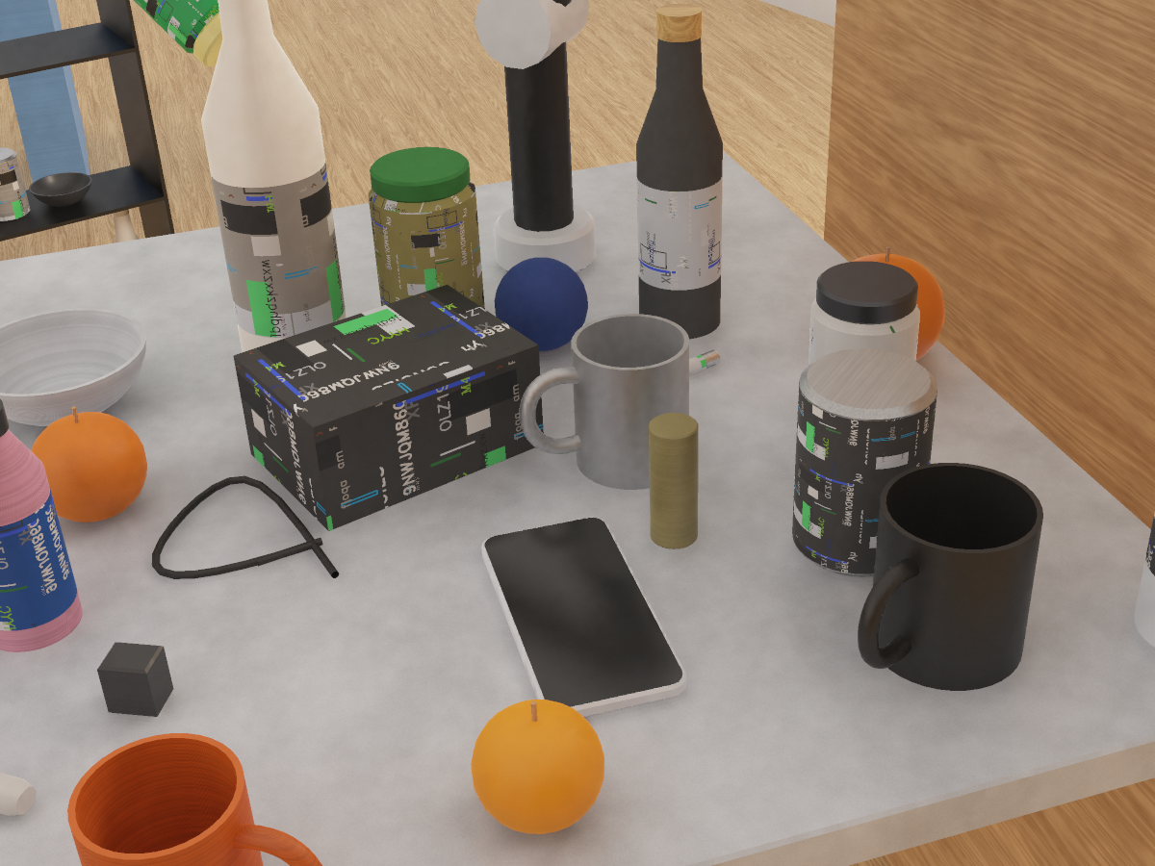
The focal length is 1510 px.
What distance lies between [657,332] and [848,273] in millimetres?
124

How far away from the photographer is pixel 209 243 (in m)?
1.267

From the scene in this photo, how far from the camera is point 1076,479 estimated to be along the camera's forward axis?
922mm

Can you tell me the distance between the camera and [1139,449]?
1.072 metres

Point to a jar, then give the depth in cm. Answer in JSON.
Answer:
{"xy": [190, 25], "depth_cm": 121.0}

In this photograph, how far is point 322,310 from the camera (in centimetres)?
103.6

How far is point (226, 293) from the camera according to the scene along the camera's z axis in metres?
1.185

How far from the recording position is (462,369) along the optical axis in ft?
3.005

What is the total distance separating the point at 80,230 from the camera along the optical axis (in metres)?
3.218

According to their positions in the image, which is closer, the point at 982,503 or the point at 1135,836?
the point at 982,503

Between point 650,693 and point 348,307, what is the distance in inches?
19.80

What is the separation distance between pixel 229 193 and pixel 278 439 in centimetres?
17.6

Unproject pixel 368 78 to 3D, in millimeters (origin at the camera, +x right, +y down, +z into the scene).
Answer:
(-555, -940, 3999)

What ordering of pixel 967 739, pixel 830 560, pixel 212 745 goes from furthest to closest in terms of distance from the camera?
pixel 830 560
pixel 967 739
pixel 212 745

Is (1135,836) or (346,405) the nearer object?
(346,405)

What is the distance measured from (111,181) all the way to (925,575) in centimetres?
228.8

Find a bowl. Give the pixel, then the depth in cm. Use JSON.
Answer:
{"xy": [67, 363], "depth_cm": 107.5}

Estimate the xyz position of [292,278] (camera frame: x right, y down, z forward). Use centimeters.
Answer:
(-19.1, -10.4, 101.2)

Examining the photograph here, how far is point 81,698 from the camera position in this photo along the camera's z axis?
0.786m
